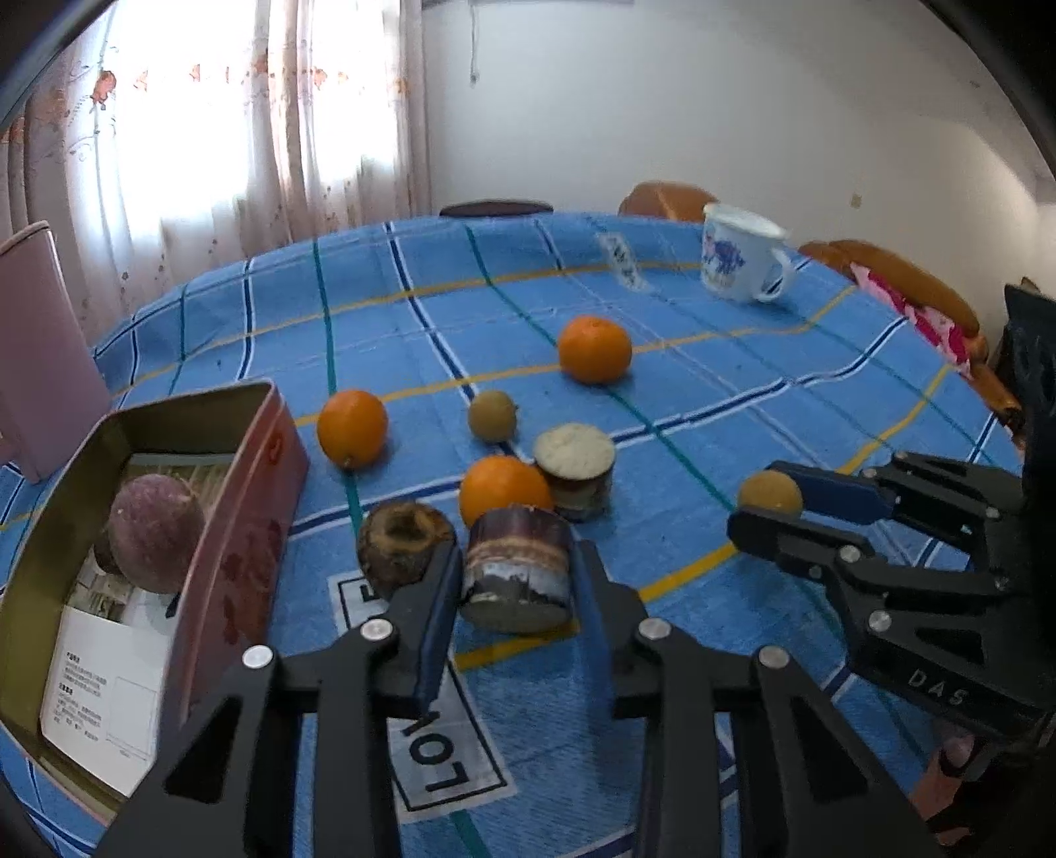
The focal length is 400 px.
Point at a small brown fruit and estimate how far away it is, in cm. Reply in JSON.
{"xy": [493, 412], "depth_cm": 19.3}
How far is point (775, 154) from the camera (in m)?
1.601
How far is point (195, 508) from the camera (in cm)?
12.6
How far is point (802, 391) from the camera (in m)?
0.240
